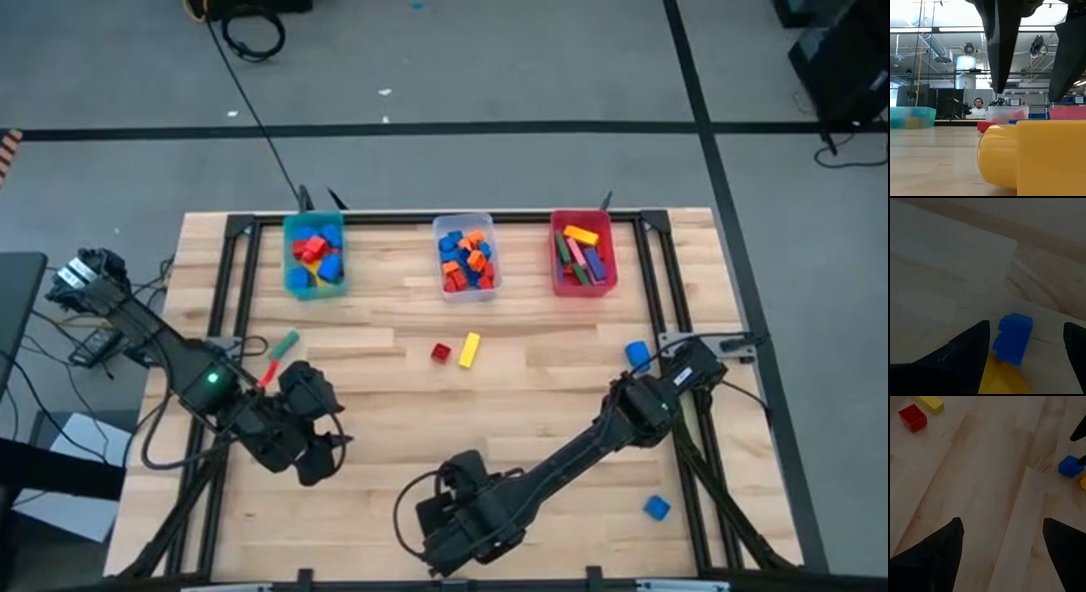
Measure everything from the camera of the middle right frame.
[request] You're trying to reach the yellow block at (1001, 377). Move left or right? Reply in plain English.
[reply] Relative to the gripper, the yellow block at (1001, 377) is on the left.
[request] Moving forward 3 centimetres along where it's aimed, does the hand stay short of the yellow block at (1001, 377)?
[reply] no
